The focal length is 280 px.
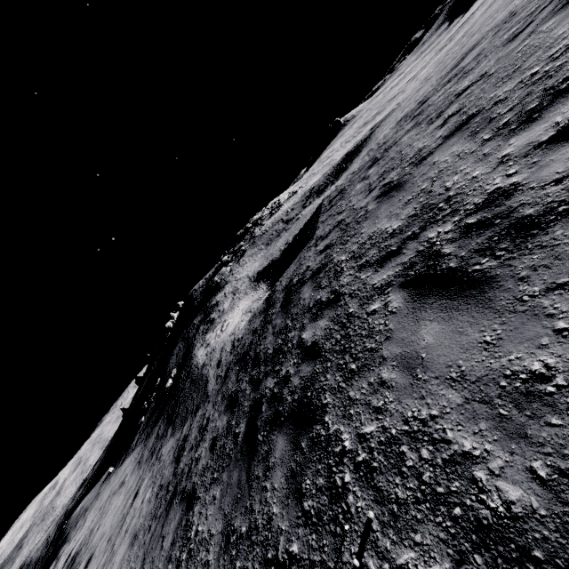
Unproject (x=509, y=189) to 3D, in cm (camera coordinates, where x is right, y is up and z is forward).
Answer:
(238, 100, 300)

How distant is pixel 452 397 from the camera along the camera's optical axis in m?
2.12

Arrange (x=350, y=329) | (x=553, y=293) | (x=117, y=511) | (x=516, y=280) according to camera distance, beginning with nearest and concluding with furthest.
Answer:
(x=553, y=293), (x=516, y=280), (x=350, y=329), (x=117, y=511)

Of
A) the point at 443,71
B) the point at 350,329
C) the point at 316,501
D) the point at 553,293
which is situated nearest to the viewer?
the point at 553,293

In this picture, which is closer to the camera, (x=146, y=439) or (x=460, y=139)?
(x=460, y=139)

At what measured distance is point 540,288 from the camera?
204 cm

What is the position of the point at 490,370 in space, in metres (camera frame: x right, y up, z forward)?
(1.43, -0.60, 1.98)

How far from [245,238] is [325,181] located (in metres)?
15.3

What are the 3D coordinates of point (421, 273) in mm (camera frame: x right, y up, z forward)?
(1644, 133, 3404)

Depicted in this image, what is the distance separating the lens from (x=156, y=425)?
1977 cm

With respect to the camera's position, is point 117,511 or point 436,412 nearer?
point 436,412

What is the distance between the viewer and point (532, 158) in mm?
3006

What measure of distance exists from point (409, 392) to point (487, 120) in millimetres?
4610

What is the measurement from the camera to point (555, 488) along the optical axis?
54.4 inches

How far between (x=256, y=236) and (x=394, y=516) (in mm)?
34912

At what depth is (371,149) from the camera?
44.9 ft

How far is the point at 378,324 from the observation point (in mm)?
3525

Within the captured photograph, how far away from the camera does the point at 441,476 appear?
1875 millimetres

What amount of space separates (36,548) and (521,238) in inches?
3483

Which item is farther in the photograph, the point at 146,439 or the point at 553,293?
the point at 146,439

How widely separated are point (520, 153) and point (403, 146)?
5520 millimetres

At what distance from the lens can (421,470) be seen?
2.01 metres

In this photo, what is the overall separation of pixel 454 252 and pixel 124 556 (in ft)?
36.7
